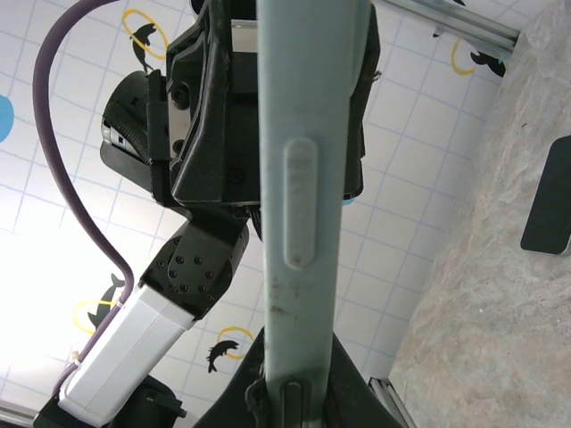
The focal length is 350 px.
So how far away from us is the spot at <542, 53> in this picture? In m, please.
About 0.542 m.
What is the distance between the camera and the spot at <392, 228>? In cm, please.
About 71.1 cm.
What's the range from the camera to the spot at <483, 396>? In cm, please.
About 41.6 cm.
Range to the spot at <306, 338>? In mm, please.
About 62 mm.
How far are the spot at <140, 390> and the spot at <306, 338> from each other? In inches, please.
About 16.0 in.
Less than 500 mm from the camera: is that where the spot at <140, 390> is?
Yes.
